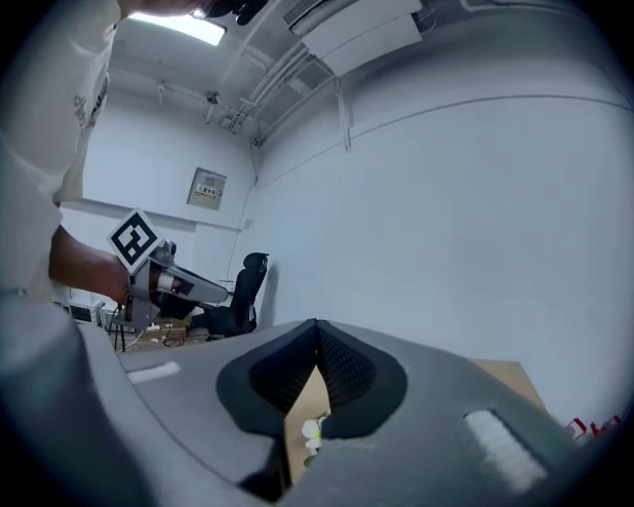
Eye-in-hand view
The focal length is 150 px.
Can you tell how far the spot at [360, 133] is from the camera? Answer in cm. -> about 97.3 centimetres
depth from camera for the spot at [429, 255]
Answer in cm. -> about 64.4 centimetres
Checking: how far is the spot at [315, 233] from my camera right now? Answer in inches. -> about 46.7 inches
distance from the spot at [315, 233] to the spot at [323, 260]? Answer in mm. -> about 226 millimetres
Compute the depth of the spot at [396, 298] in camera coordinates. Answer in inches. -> about 28.8 inches
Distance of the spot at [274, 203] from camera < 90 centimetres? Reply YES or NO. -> NO
